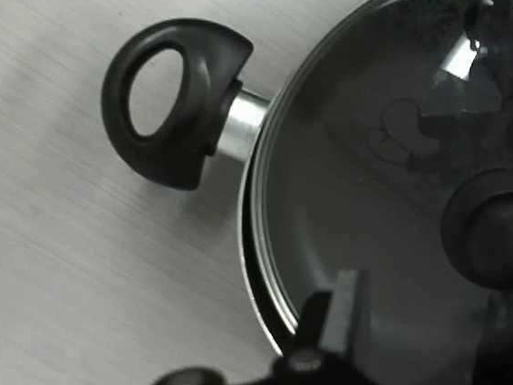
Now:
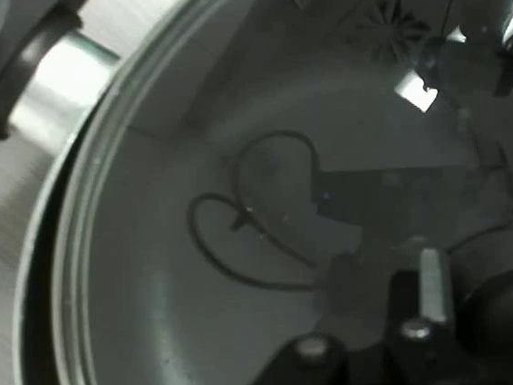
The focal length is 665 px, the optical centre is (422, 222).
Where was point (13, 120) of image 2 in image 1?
[219, 145]
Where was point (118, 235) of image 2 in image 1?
[282, 200]
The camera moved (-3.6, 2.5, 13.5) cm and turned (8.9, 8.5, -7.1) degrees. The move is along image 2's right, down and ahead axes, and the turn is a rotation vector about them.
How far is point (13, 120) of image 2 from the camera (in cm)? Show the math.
In image 1: (219, 145)
Lens distortion: small
Without the rotation = (219, 145) rotated by (-8.9, -8.5, 7.1) degrees = (113, 215)
Shift in x = 113 − 13 = 100 px
Pixels from centre = 113 − 422 = -309 px
Depth = (focal length × move right − pixels from centre × move ahead) / shift = (665 × (-3.6) − (-309) × 13.5) / 100 = (-2394 − (-4171.5)) / 100 = 1777.5 / 100 = 17.8 cm
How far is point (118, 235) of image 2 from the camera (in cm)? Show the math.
In image 1: (282, 200)
Lens distortion: small
Without the rotation = (282, 200) rotated by (-8.9, -8.5, 7.1) degrees = (171, 281)
Shift in x = 171 − 118 = 53 px
Pixels from centre = 171 − 422 = -251 px
Depth = (focal length × move right − pixels from centre × move ahead) / shift = (665 × (-3.6) − (-251) × 13.5) / 53 = (-2394 − (-3388.5)) / 53 = 994.5 / 53 = 18.8 cm
